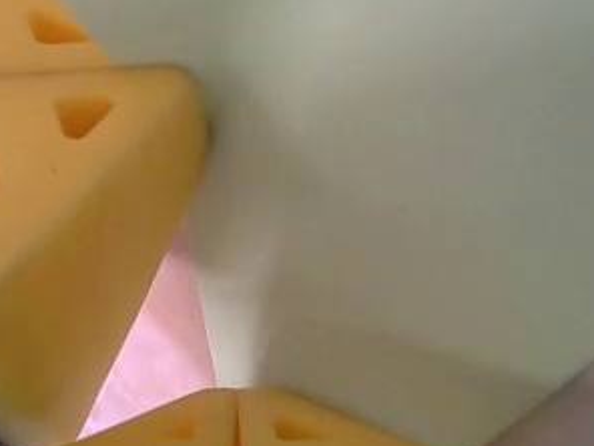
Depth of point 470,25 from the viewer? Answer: about 2.5 in
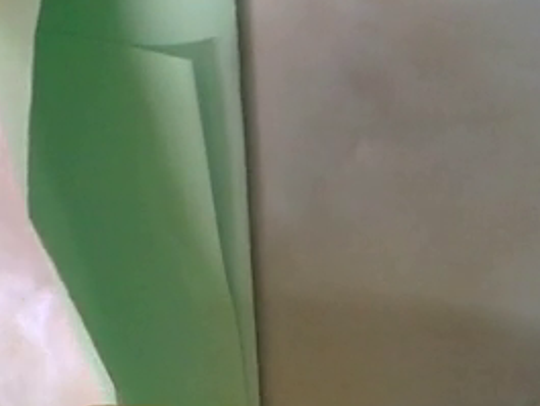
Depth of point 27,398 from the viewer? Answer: about 5.3 in
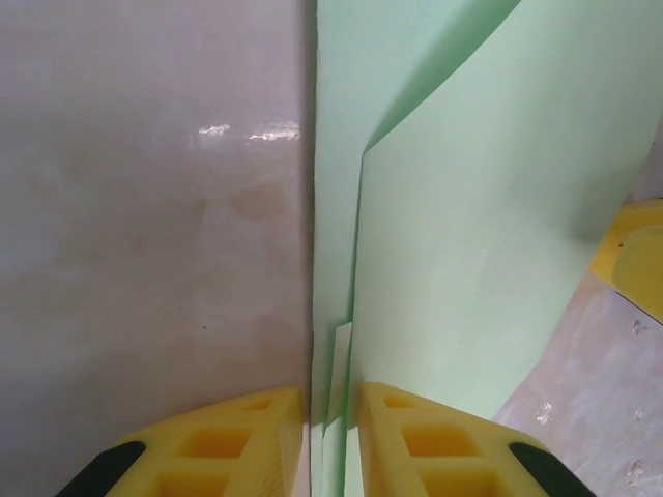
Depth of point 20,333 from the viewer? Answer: about 2.4 in
